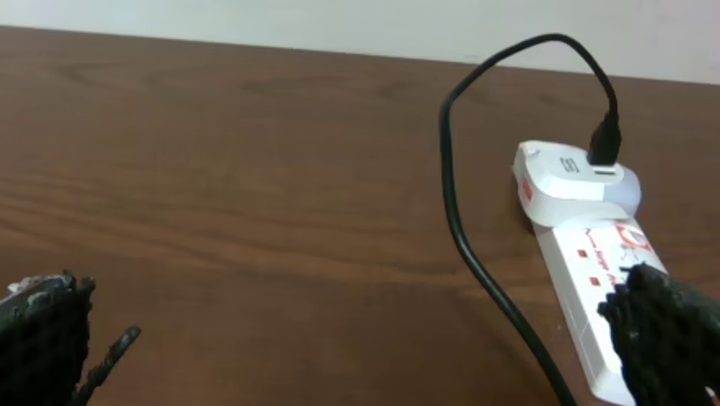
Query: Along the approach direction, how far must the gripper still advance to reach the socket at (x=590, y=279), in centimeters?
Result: 16.5 cm
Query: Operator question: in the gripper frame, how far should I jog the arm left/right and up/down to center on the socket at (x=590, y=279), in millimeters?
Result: 140 mm right and 129 mm down
